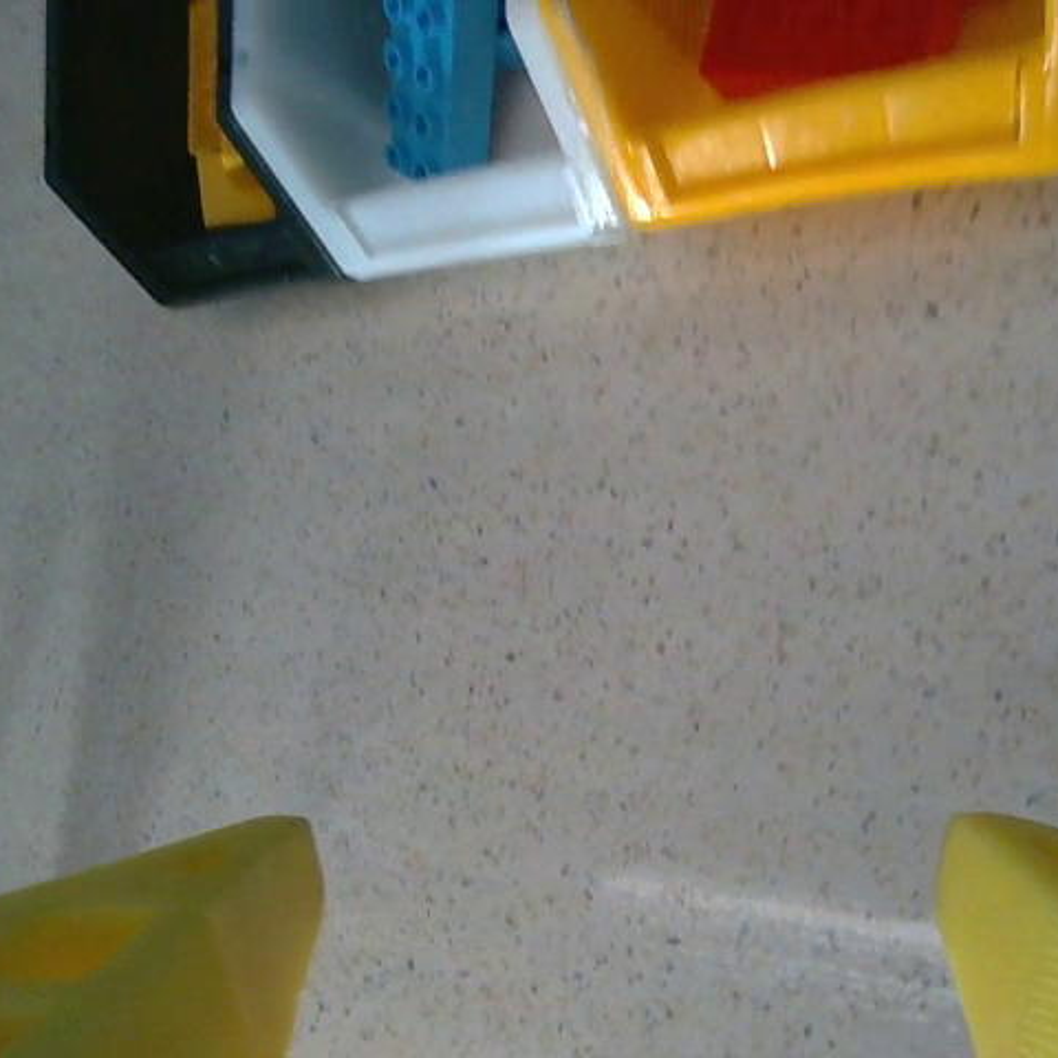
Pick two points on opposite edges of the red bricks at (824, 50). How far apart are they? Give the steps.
Actual size ≈ 6.6 cm
Opposite edges: (704, 50), (951, 50)
Size in pixels = 951 − 704 = 247 px
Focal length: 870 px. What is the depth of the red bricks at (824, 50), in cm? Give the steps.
Distance from the camera = focal length × actual size / size in pixels = 870 × 6.6 / 247 = 23.2 cm
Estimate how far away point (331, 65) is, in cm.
28.9
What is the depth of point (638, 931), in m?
0.29
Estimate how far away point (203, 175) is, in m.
0.35
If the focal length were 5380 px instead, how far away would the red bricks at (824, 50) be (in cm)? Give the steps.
Distance from the camera = focal length × actual size / size in pixels = 5380 × 6.6 / 247 = 143.8 cm
